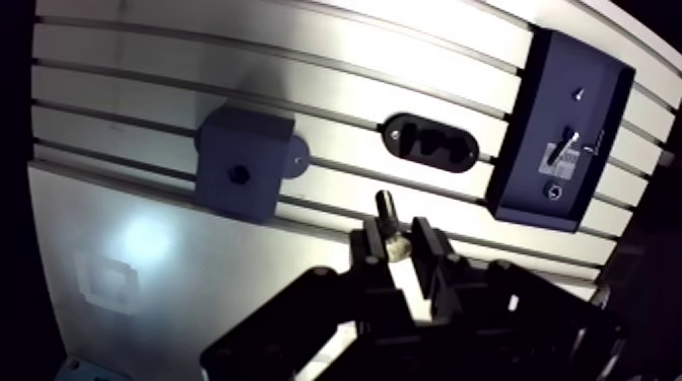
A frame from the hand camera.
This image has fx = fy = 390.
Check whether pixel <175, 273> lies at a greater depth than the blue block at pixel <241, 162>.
yes
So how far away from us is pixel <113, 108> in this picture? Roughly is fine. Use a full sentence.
From the lens, pixel <113, 108> is about 37 cm away.
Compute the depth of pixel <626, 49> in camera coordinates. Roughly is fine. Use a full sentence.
Looking through the camera, pixel <626, 49> is about 33 cm away.
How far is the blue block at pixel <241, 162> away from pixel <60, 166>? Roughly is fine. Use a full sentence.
distance from the blue block at pixel <241, 162> to pixel <60, 166> is roughly 26 cm
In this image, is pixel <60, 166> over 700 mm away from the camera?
no
